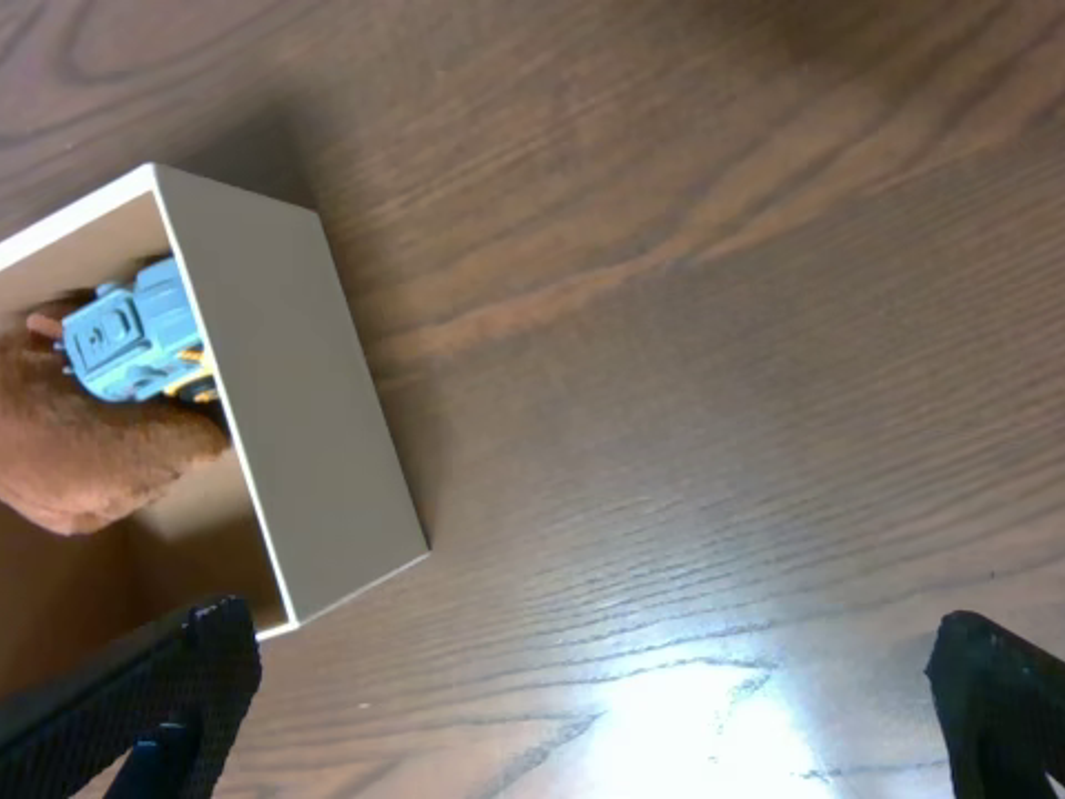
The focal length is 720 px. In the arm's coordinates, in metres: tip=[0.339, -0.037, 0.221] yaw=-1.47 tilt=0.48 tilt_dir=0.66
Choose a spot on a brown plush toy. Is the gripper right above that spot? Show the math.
Brown plush toy: pixel (74, 456)
Spot straight below the gripper: (730, 462)
Gap right in the image ≈ -0.288 m
Gap up in the image ≈ -0.001 m
Image right, in the arm's axes = (cos(yaw), sin(yaw)) = (cos(-1.47), sin(-1.47)) = (0.101, -0.995)
Image up, in the arm's axes = (-sin(yaw), cos(yaw)) = (0.995, 0.101)
Move = gap right × image right + gap up × image up = -0.288 × (0.101, -0.995) + (-0.001) × (0.995, 0.101) = (-0.030, 0.286) m
Goal = tip + move = (0.339, -0.037) + (-0.030, 0.286) = (0.309, 0.249) m
Distance to move = √((-0.030)² + 0.286²) = 0.288 m
Lined up (within 0.02 m)? 0.288 ≥ 0.02, so no
